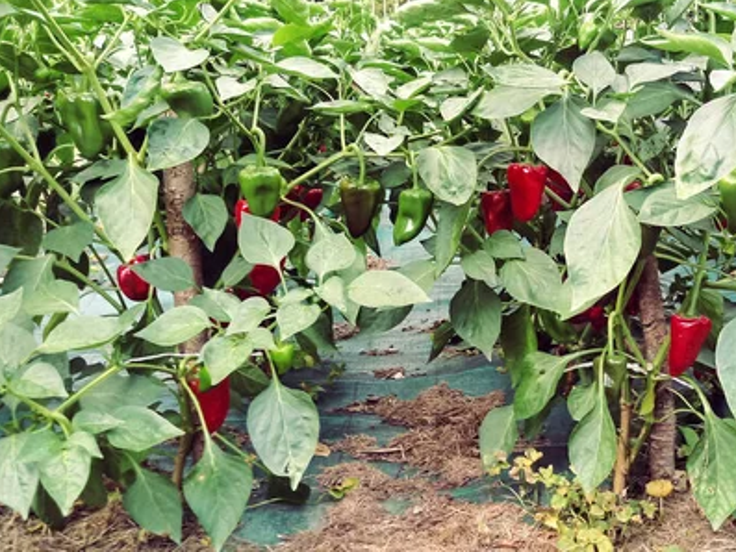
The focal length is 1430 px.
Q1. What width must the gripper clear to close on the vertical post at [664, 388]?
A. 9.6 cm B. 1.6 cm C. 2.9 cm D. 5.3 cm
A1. C

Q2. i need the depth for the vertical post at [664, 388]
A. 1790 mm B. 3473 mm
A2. A

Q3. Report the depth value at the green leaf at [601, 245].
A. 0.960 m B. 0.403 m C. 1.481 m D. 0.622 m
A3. C

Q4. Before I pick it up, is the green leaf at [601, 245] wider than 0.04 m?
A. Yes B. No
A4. A

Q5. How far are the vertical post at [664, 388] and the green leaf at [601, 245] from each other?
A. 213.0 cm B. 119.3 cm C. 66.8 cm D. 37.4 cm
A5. D

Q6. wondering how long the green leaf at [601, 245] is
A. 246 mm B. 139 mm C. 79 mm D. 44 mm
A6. B

